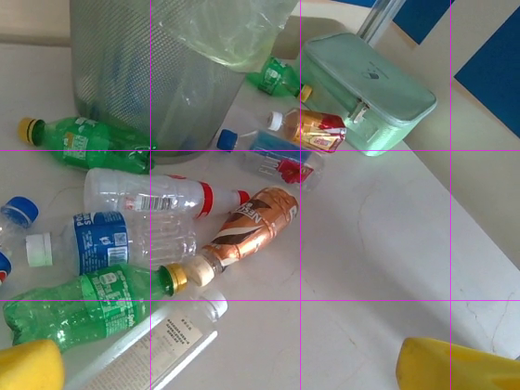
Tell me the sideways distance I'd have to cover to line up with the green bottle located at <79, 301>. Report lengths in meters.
0.123 to the left
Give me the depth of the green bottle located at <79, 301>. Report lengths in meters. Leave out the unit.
0.302
